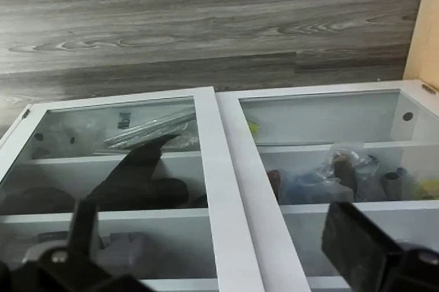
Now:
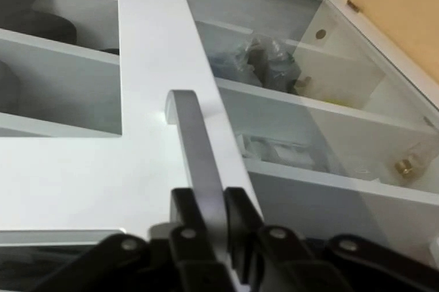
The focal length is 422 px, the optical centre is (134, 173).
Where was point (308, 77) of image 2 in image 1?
[400, 168]
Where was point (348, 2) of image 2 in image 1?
[424, 86]
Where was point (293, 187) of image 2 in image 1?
out of view
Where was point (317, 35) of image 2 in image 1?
[405, 118]
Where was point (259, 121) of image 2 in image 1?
hidden
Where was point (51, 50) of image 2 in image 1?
[172, 218]
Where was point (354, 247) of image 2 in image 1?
on the gripper
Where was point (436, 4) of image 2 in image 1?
out of view
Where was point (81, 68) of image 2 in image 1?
[195, 224]
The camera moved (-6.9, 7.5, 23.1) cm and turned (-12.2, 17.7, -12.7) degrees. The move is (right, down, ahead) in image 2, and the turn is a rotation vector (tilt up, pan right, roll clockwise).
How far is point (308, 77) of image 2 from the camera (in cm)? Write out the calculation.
Same point in image 1: (400, 168)
Lens distortion: small
With the camera's turn undone = (400, 168) rotated by (12.2, -17.7, 12.7) degrees = (250, 122)
Shift in x = 250 - 308 = -58 px
Pixels from centre = 250 - 134 = 116 px
Depth = (focal length · move right - pixels from centre · move ahead) / shift = (422 · (-6.9) - 116 · 23.1) / (-58) = (-2911.8 - 2679.6) / (-58) = -5591.4 / (-58) = 96.4 cm
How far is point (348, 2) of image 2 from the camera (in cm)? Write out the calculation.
Same point in image 1: (424, 86)
Lens distortion: small
With the camera's turn undone = (424, 86) rotated by (12.2, -17.7, 12.7) degrees = (290, 55)
Shift in x = 290 - 348 = -58 px
Pixels from centre = 290 - 134 = 156 px
Depth = (focal length · move right - pixels from centre · move ahead) / shift = (422 · (-6.9) - 156 · 23.1) / (-58) = (-2911.8 - 3603.6) / (-58) = -6515.4 / (-58) = 112.3 cm
